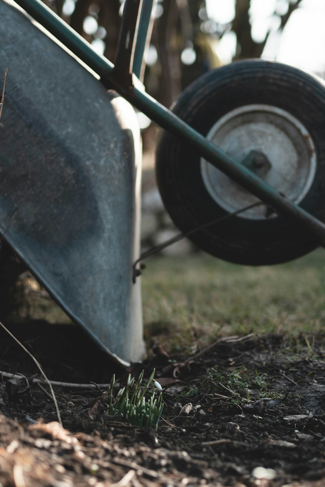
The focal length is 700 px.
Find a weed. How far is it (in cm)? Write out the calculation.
Position in the image: (234, 383)
Opposite edges: (189, 387), (279, 394)
Apparent size = sqrt((279 - 189)^2 + (394 - 387)^2) = 90 px
True size ≈ 13.7 cm
Distance = focal length * true size / apparent size = 700 * 13.7 / 90 = 106.6 cm
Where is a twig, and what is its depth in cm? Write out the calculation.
Position in the image: (217, 342)
Opposite edges: (185, 360), (254, 333)
Apparent size = sqrt((254 - 185)^2 + (360 - 333)^2) = 74 px
True size ≈ 13.3 cm
Distance = focal length * true size / apparent size = 700 * 13.3 / 74 = 125.8 cm
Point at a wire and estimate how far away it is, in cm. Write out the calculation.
Position in the image: (185, 235)
Opposite edges: (133, 264), (261, 201)
Apparent size = sqrt((261 - 133)^2 + (264 - 201)^2) = 143 px
True size ≈ 24.5 cm
Distance = focal length * true size / apparent size = 700 * 24.5 / 143 = 119.9 cm
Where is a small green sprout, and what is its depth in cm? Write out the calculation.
Position in the image: (137, 403)
Opposite edges: (110, 386), (160, 417)
Apparent size = sqrt((160 - 110)^2 + (417 - 386)^2) = 59 px
True size ≈ 7.5 cm
Distance = focal length * true size / apparent size = 700 * 7.5 / 59 = 89.0 cm
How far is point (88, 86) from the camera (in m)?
1.113
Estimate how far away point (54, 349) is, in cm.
116.7
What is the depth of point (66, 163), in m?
1.067
